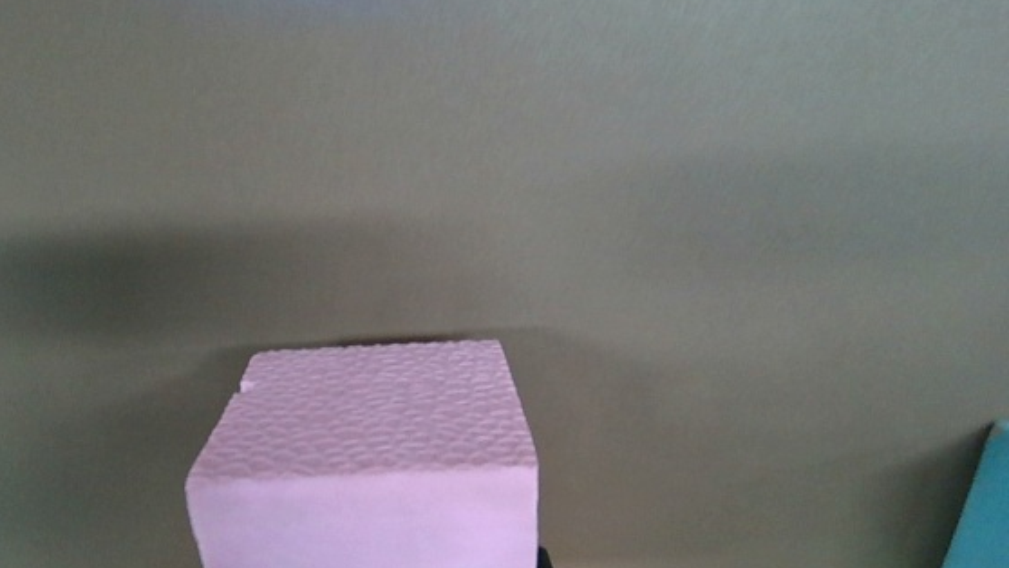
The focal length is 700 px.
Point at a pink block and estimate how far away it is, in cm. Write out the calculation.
Position in the image: (364, 482)
Endpoints: (201, 556), (535, 537)
Size in pixels = sqrt((535 - 201)**2 + (556 - 537)**2) = 335 px
Real size ~ 5.6 cm
Depth = focal length * real size / size in pixels = 700 * 5.6 / 335 = 11.7 cm
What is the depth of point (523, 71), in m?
0.17
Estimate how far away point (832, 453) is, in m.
0.21
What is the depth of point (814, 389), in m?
0.20
